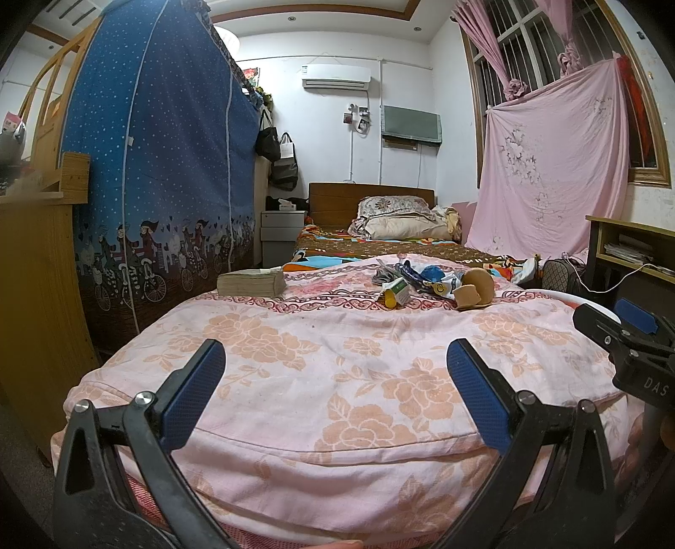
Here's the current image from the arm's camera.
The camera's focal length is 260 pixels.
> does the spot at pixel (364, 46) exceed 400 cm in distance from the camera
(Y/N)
N
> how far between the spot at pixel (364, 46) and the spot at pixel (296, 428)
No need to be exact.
approximately 364 cm
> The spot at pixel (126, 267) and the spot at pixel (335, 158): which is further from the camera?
the spot at pixel (335, 158)
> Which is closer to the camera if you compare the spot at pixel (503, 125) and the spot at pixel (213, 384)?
the spot at pixel (213, 384)
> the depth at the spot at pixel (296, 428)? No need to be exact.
approximately 13 cm
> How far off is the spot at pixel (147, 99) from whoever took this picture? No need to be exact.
approximately 51 cm
